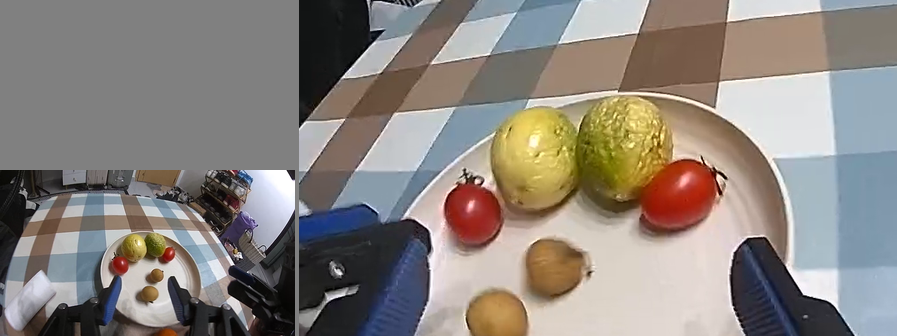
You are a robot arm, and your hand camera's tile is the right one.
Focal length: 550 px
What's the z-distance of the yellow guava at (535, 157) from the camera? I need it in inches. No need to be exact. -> 10
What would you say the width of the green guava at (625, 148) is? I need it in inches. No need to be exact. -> 2
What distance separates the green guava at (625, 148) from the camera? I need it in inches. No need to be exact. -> 9
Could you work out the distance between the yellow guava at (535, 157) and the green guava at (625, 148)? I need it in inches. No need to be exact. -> 2
